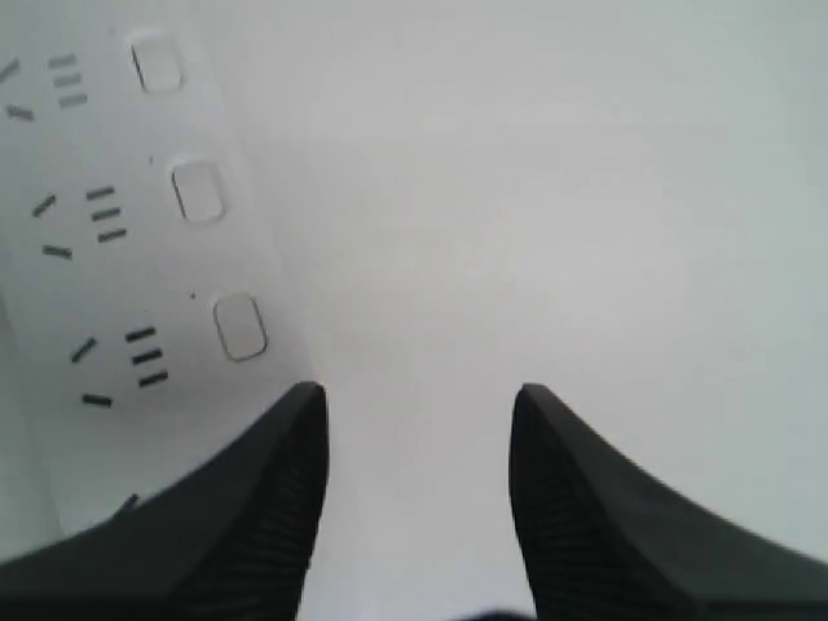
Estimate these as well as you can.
required vertical end effector shift to the power strip, wrist frame ... up 0.7 cm
the power strip forward separation from the fingertips along the tool axis ... 7.1 cm
the power strip side relative to gripper (left/right) ... left
